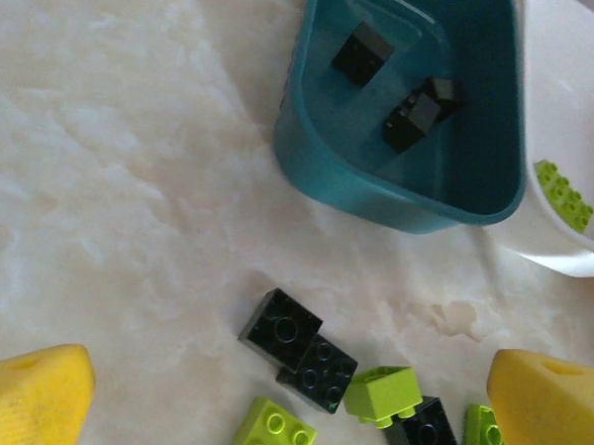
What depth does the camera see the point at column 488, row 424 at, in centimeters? approximately 25.2 cm
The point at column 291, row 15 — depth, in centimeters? approximately 31.0 cm
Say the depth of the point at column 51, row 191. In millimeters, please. approximately 205 mm
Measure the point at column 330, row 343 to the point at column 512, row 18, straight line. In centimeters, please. approximately 28.3 cm
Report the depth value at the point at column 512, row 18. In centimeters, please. approximately 30.8 cm
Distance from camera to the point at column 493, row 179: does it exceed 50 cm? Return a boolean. false
